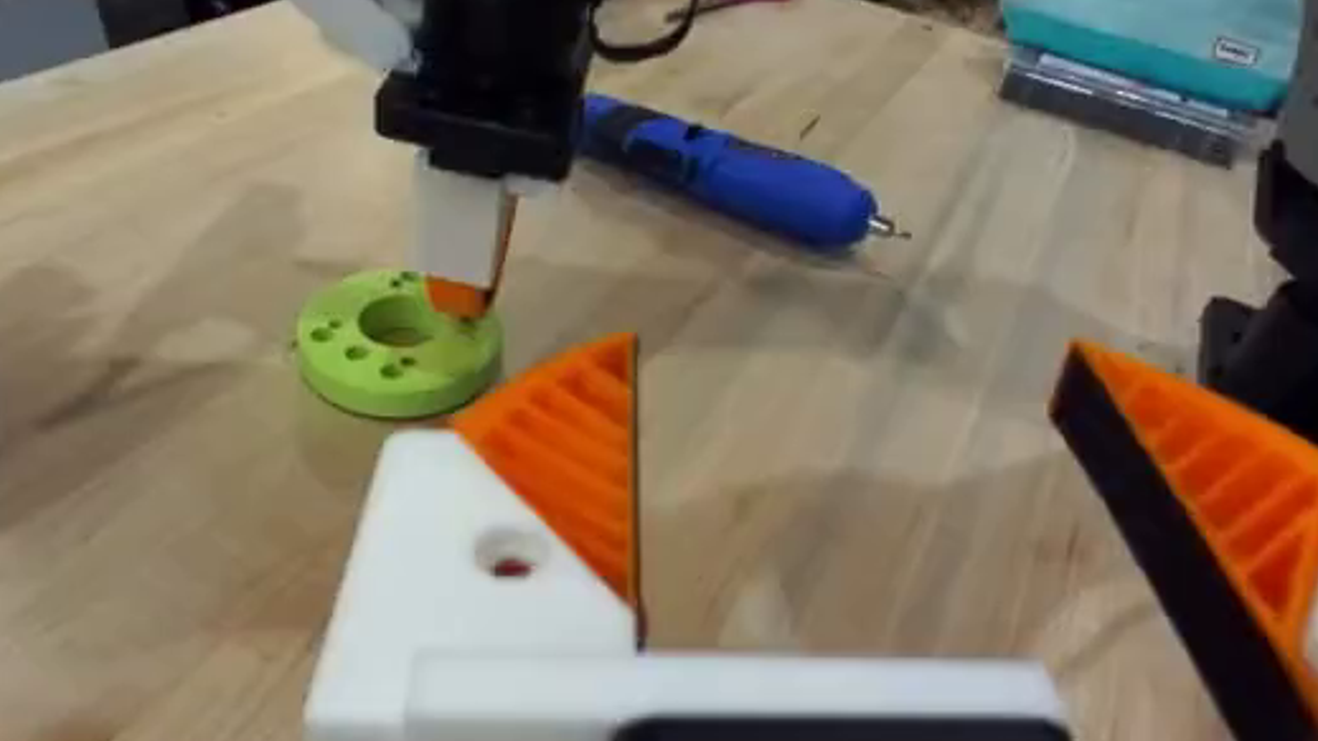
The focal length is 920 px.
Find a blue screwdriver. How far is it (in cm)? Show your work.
Position in the image: (785, 194)
Edges: (730, 214), (753, 147)
Span in the image = sqrt((753 - 730)^2 + (214 - 147)^2) = 71 px
True span: about 4.1 cm
Distance = focal length * true span / span in the image = 920 * 4.1 / 71 = 53.1 cm
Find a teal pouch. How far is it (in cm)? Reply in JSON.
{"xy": [1159, 8], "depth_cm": 73.7}
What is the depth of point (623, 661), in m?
0.104
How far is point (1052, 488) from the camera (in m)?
0.410
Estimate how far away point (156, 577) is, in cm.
31.5
